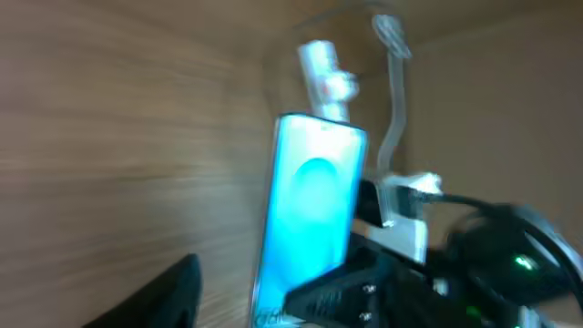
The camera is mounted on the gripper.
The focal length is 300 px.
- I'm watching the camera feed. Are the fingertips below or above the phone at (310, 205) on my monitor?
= below
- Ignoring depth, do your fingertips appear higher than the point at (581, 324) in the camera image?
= yes
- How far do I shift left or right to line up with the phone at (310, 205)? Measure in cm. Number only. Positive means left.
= -1.0
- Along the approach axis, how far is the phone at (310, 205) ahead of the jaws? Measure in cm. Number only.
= 6.0
